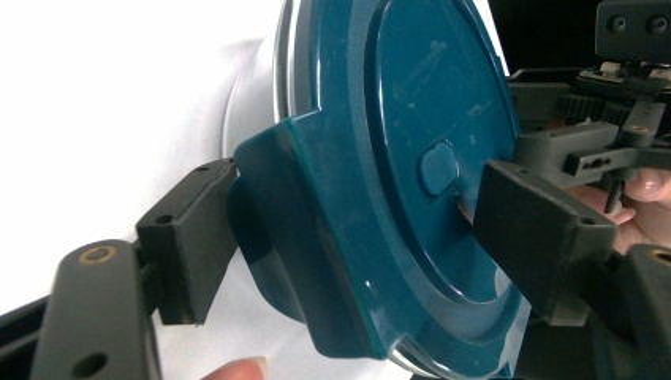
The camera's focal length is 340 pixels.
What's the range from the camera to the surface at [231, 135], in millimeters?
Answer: Approx. 122 mm.
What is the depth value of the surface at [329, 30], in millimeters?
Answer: Approx. 67 mm.
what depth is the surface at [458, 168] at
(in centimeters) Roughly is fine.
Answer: Approx. 10 cm.
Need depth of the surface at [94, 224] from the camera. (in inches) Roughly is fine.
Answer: Approx. 4 in.
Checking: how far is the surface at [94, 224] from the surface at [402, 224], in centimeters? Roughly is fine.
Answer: Approx. 8 cm.
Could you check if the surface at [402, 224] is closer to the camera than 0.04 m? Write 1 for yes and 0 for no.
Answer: 0
